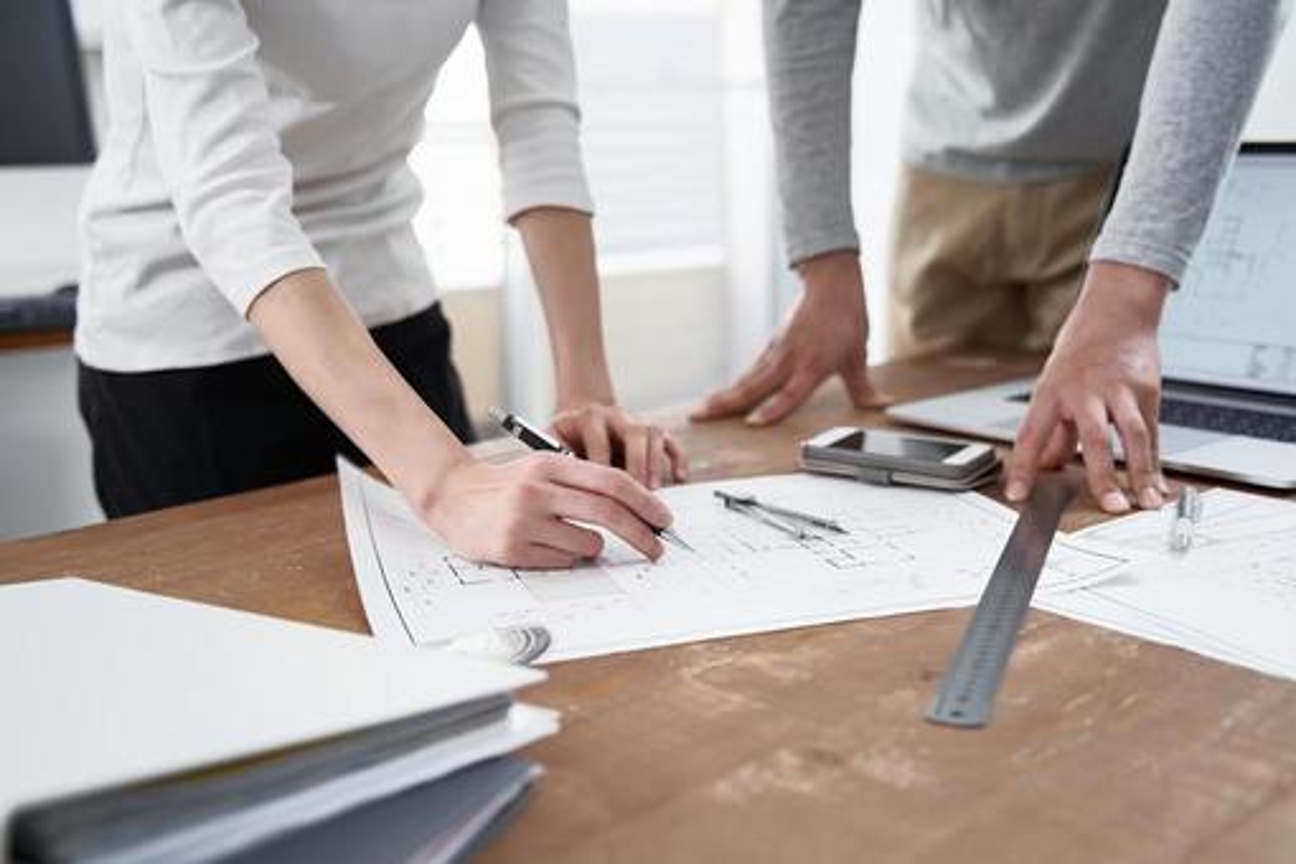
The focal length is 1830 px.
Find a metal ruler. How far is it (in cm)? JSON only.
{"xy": [999, 613], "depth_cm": 108.3}
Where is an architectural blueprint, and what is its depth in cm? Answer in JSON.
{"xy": [705, 578], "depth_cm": 114.8}
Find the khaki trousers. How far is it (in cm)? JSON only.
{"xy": [987, 260], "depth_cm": 190.1}
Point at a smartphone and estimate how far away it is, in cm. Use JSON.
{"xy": [895, 453], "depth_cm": 136.3}
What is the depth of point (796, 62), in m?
1.74
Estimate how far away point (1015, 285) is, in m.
1.95
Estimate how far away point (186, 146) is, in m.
1.27
